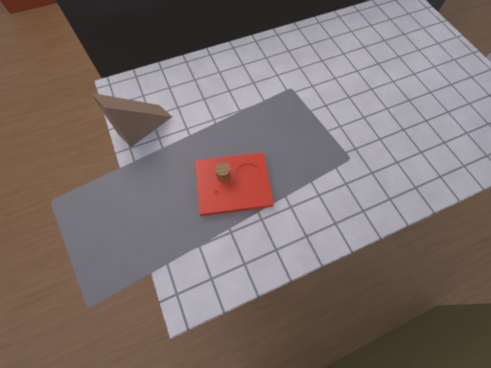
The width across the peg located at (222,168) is 3 cm.
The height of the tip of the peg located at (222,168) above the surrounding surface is 3 cm.
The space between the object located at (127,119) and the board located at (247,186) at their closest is 12 cm.
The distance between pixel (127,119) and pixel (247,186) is 24 cm.
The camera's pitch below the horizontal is 66 deg.
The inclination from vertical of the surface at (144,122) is 0 deg.
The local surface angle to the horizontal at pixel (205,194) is 0 deg.
